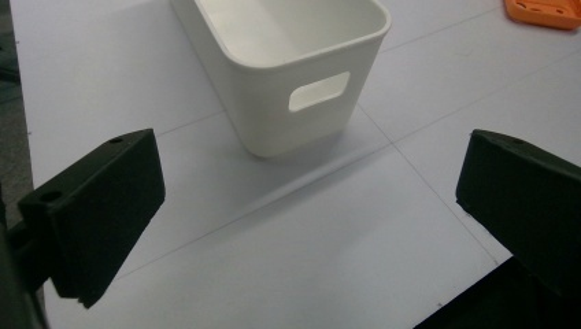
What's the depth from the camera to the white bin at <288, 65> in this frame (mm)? 146 millimetres
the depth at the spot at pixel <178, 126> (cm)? 23.8 centimetres
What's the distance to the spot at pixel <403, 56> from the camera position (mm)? 290 millimetres
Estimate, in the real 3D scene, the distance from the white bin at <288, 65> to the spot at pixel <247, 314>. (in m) 0.139 metres
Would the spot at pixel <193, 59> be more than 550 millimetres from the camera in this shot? no
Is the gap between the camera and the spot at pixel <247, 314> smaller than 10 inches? yes
